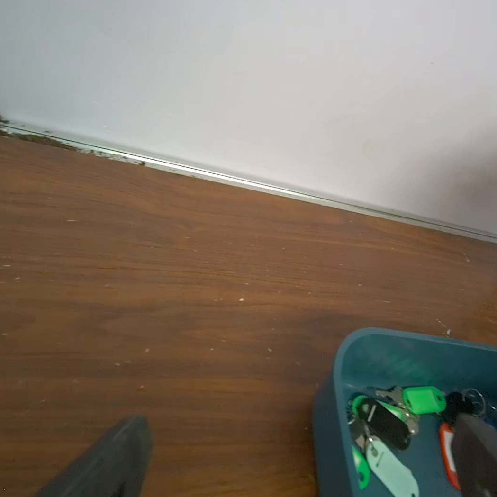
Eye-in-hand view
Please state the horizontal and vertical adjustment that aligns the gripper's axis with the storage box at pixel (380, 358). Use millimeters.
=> right: 75, then down: 123
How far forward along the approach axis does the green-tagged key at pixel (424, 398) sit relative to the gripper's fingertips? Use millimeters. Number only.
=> 143
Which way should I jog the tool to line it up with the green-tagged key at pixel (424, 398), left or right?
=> right
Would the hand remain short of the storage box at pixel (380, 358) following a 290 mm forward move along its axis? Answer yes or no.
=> no
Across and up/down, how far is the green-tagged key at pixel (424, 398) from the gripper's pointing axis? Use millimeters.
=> right: 123, then down: 171
